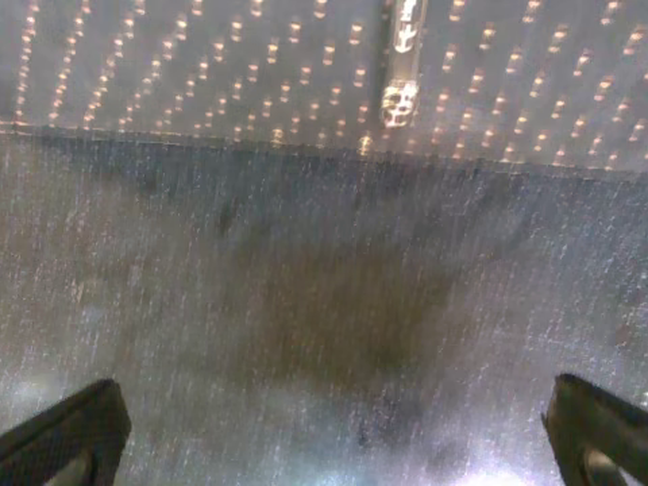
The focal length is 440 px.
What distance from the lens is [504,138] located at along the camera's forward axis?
0.742 feet

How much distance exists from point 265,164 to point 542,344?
18.9 cm

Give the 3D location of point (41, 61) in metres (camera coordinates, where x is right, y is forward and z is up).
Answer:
(-0.152, 0.233, 0.097)

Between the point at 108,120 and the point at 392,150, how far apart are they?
0.18 meters

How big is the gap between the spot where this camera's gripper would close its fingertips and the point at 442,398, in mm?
146

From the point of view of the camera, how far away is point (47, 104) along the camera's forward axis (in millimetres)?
273

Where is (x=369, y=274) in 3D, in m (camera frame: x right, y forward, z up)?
(0.026, 0.247, -0.018)

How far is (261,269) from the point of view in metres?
0.26

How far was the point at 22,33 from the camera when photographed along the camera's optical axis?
0.21 meters

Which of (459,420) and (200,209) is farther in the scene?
(200,209)

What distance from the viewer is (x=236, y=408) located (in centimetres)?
23.5

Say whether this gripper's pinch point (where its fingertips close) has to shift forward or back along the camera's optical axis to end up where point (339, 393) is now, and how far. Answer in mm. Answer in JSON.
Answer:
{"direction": "forward", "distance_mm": 133}

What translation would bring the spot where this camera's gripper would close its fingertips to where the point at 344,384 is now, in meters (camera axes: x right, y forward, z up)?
(0.011, 0.135, -0.039)

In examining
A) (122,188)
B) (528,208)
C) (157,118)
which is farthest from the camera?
(122,188)

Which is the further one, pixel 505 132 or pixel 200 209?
pixel 200 209

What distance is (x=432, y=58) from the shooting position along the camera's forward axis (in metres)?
0.19

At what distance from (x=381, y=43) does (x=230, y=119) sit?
0.11 m

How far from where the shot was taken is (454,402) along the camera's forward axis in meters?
0.22

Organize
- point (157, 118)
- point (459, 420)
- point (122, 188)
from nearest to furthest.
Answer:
1. point (459, 420)
2. point (157, 118)
3. point (122, 188)

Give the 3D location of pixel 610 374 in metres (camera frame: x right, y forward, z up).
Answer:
(0.142, 0.215, -0.065)

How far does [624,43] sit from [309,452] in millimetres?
227

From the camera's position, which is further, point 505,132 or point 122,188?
point 122,188

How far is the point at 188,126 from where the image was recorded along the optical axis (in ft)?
0.88

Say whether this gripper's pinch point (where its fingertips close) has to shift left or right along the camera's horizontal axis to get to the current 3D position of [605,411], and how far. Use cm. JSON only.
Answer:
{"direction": "right", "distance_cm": 4.8}

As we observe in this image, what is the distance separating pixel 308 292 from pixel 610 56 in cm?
17.7

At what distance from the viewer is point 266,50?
0.652 feet

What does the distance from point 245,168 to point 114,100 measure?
8.5 centimetres
